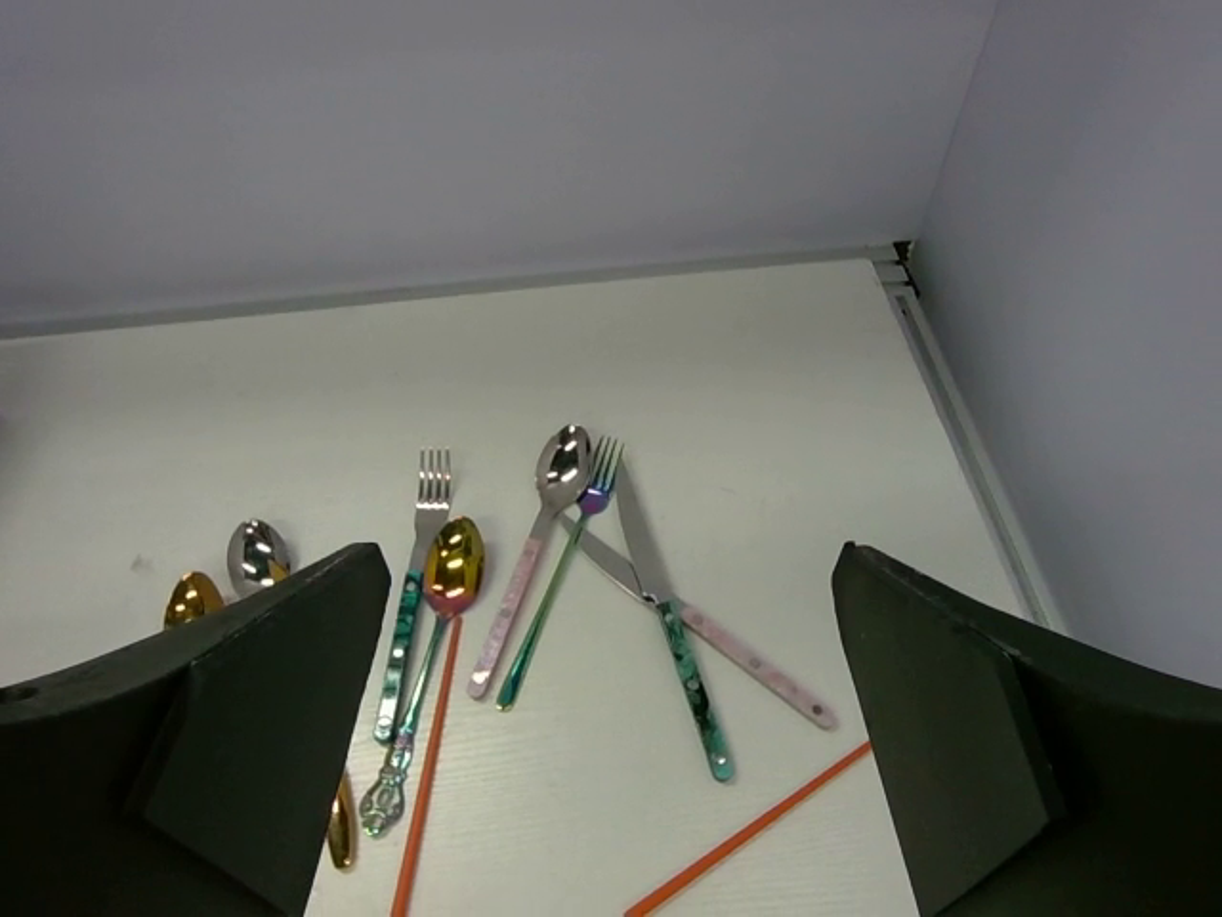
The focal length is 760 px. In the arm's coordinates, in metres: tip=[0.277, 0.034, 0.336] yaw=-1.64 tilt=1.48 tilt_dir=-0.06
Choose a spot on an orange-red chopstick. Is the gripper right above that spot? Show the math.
Orange-red chopstick: pixel (778, 810)
Going straight down, the gripper lands at: (637, 841)
Offset right in the image ≈ 0.081 m
Offset up in the image ≈ 0.016 m
Image right, in the arm's axes = (cos(yaw), sin(yaw)) = (cos(-1.64), sin(-1.64)) = (-0.069, -0.998)
Image up, in the arm's axes = (-sin(yaw), cos(yaw)) = (0.998, -0.069)
Move = offset right × image right + offset up × image up = 0.081 × (-0.069, -0.998) + 0.016 × (0.998, -0.069) = (0.010, -0.082) m
Goal = tip + move = (0.277, 0.034) + (0.010, -0.082) = (0.287, -0.048) m
Distance to move = √(0.010² + (-0.082)²) = 0.083 m
Lined up (within 0.02 m)? 0.083 ≥ 0.02, so no
